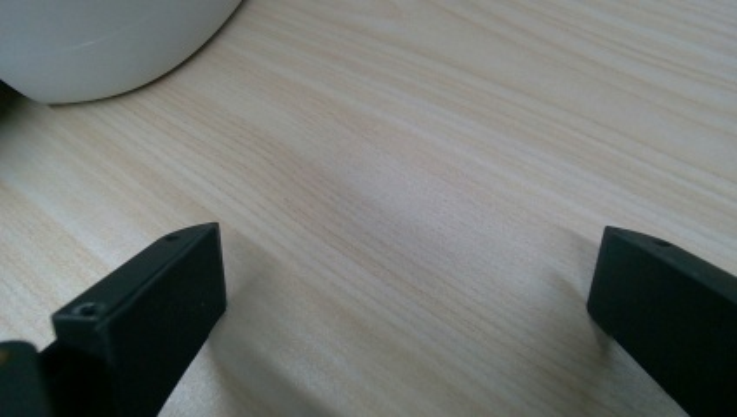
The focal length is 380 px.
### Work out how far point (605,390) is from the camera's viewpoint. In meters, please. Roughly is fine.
about 0.09 m

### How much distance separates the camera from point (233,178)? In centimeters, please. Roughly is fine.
about 12 cm

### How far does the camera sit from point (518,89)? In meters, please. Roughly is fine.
about 0.13 m

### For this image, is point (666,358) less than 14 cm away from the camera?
yes

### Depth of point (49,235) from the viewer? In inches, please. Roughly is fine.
about 4 in

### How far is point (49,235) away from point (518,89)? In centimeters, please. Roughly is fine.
about 16 cm

